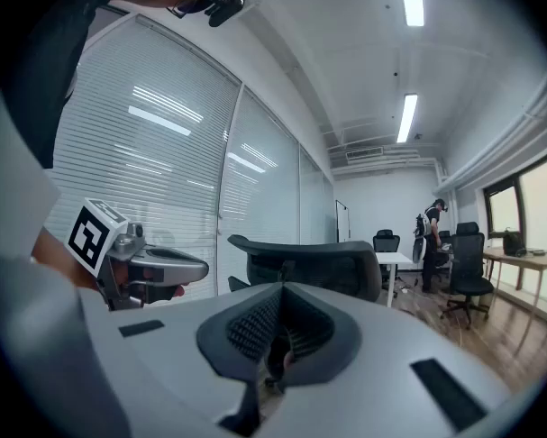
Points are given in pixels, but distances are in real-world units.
how far between the spot at [253, 124] and the spot at [209, 121]
Answer:
roughly 0.508 m
Compare the spot at [209, 121] with the spot at [321, 96]: which one is closer to the camera?
Answer:
That's the spot at [209, 121].
Which one is farther, camera-wise: the spot at [301, 127] or the spot at [253, 124]?
Answer:
It would be the spot at [301, 127].
